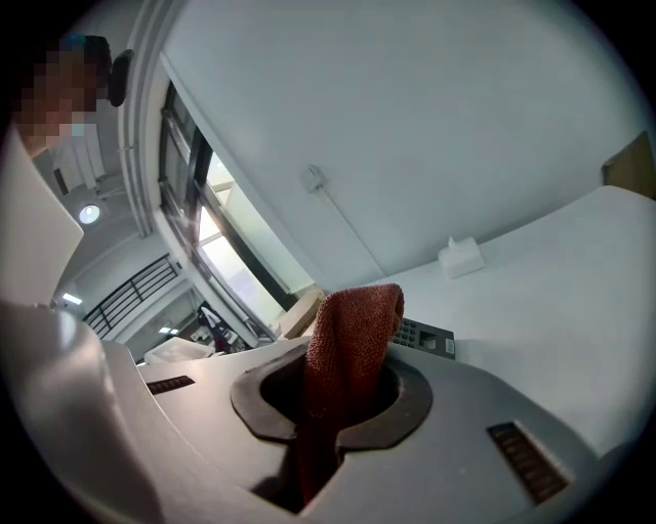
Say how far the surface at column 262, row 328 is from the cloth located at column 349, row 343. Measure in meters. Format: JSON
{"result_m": 3.14}
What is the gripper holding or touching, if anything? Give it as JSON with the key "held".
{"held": "reddish-brown textured cloth"}
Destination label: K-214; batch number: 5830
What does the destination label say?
K-214
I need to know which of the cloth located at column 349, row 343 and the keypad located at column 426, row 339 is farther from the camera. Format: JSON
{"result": "keypad"}
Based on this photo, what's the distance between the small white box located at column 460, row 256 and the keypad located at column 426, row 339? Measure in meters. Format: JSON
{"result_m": 0.22}
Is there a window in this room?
Yes, there is a tall window with a dark frame beside the wall.
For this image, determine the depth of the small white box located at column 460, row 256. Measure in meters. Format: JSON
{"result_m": 0.30}
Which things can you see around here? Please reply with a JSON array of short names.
["reddish-brown cloth", "white tissue box", "dark device with a keypad", "window", "white table", "black railing", "ceiling lights", "person with a blurred face"]
